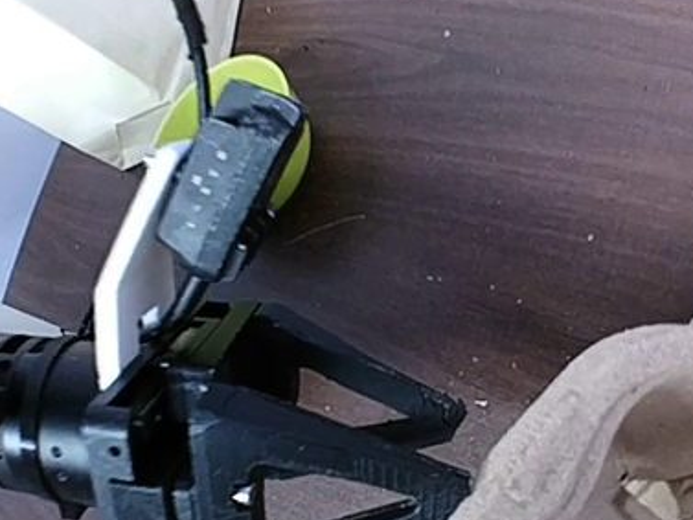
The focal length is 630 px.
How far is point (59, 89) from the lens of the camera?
0.384 metres

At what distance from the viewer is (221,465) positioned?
148mm

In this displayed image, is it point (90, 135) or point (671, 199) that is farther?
point (90, 135)

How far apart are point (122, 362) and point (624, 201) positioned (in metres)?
0.226

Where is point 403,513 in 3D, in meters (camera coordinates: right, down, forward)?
(0.015, 0.071, 0.166)

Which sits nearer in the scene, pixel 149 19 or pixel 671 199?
pixel 671 199

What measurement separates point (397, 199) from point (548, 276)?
97 mm

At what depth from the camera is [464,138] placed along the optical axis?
0.329m

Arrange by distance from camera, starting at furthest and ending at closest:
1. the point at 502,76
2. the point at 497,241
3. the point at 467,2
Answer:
the point at 467,2
the point at 502,76
the point at 497,241

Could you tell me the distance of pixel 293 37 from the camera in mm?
432

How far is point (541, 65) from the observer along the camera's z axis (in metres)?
0.317

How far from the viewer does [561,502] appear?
8.0cm

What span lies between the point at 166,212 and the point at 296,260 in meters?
0.200

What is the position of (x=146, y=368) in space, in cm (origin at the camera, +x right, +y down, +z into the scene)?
(-5.8, 3.0, 17.3)

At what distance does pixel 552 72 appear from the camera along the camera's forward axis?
313 millimetres

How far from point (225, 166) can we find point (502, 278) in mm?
174

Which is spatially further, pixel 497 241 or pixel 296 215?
pixel 296 215

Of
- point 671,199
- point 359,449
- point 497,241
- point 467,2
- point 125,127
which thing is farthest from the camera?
point 125,127

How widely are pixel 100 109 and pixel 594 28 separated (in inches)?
12.70

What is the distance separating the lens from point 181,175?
0.534 feet

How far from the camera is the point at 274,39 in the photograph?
44.2 centimetres

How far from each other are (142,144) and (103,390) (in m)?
0.332

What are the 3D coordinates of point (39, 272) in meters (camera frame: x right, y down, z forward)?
(-0.282, 0.007, 0.527)
